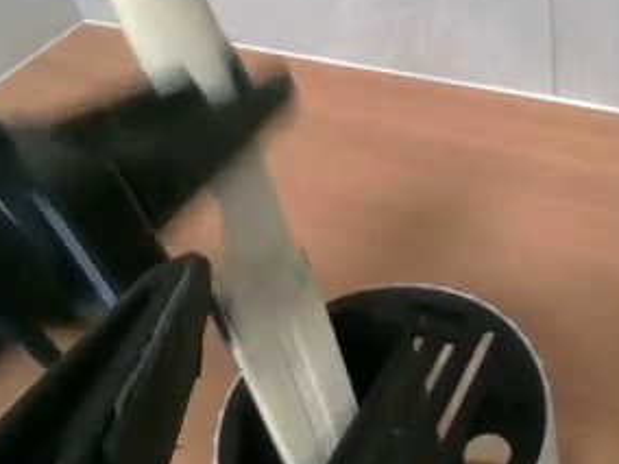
Q: Compute the depth of point (275, 40) in camera coordinates. Give it in cm. Tell me briefly.
A: Its depth is about 98 centimeters.
Q: Compute the depth of point (18, 160) in camera coordinates. Give it in cm. Tell me briefly.
A: Its depth is about 21 centimeters.
Q: Compute the depth of point (155, 129) in camera coordinates. Give it in cm. Tell me briefly.
A: Its depth is about 23 centimeters.
Q: Compute the depth of point (166, 35) in camera coordinates. Give it in cm. Tell me briefly.
A: Its depth is about 23 centimeters.
Q: Compute the depth of point (210, 171) in camera coordinates. Give it in cm. Tell me briefly.
A: Its depth is about 23 centimeters.
Q: Compute the depth of point (487, 286) in camera coordinates. Give it in cm. Tell me briefly.
A: Its depth is about 58 centimeters.
